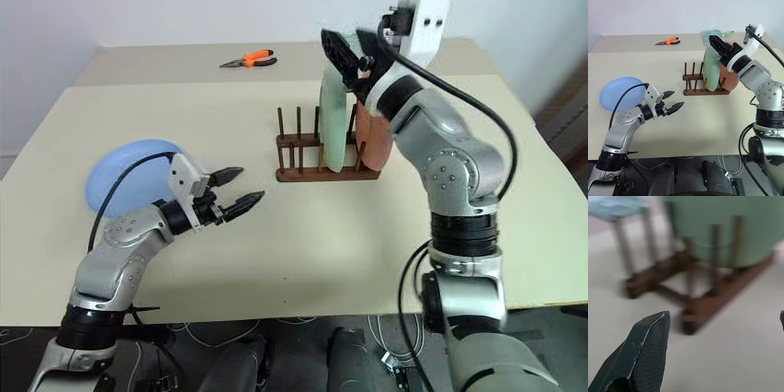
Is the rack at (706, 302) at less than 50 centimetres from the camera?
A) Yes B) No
A) Yes
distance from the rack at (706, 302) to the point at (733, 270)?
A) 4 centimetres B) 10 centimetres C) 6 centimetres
C) 6 centimetres
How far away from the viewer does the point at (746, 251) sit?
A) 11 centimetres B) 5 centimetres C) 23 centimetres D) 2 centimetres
C) 23 centimetres
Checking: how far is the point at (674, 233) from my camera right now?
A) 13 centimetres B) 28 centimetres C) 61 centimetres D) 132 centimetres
B) 28 centimetres
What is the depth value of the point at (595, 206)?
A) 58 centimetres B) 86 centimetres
A) 58 centimetres
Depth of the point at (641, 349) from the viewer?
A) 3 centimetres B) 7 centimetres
B) 7 centimetres
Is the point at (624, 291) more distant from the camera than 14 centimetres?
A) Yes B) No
A) Yes
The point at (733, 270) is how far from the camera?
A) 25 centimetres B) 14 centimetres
A) 25 centimetres
